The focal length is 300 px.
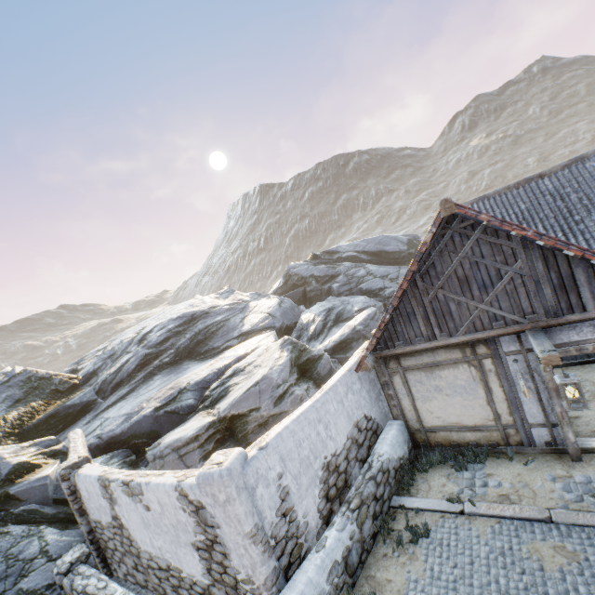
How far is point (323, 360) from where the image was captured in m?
12.1

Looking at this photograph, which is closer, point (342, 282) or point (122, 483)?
point (122, 483)

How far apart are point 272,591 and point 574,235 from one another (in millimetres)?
12269

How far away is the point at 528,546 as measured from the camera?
5.07 metres

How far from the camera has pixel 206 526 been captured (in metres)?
5.13

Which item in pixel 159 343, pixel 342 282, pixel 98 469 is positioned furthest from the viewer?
pixel 342 282

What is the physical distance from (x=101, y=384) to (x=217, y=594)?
1491 centimetres

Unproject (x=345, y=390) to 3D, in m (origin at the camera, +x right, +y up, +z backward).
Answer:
(1.20, -2.33, -7.48)

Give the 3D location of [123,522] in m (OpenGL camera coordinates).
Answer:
(-4.02, -5.18, -6.87)

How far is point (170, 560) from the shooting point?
6.16 metres

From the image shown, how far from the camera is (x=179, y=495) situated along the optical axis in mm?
5312

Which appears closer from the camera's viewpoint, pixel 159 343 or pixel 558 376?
pixel 558 376

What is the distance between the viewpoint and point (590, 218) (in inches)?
368

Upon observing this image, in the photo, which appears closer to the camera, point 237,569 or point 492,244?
point 237,569

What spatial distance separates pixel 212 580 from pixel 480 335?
7.18m

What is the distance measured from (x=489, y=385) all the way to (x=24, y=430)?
742 inches

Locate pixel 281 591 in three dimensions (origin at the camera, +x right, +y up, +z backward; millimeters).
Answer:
(-268, -4845, -4898)

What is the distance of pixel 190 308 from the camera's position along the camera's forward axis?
22984mm

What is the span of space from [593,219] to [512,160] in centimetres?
7327

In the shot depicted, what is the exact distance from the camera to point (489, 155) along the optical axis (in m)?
73.6

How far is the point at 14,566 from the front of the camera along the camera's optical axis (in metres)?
7.71

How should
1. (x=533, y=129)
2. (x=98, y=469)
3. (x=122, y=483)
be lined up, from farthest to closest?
(x=533, y=129), (x=98, y=469), (x=122, y=483)

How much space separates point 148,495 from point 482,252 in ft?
27.6
